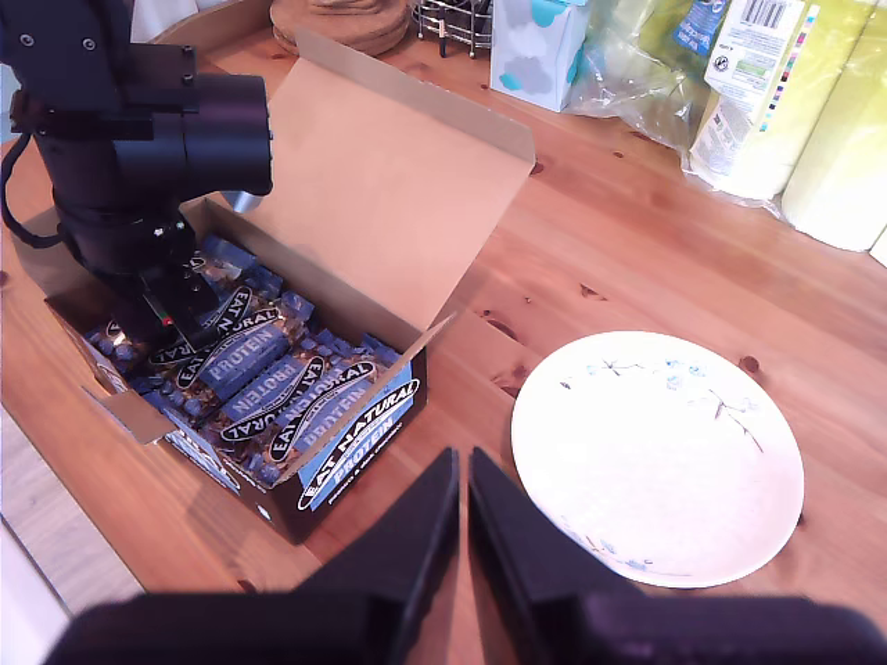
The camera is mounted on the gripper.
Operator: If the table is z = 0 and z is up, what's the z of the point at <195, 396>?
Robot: approx. 4.2 cm
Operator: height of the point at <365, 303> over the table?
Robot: approx. 8.5 cm
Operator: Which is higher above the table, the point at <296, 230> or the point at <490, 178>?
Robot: the point at <490, 178>
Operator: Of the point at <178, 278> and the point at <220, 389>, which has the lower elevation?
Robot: the point at <220, 389>
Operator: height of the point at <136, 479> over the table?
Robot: approx. 0.0 cm
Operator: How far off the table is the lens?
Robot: approx. 41.4 cm
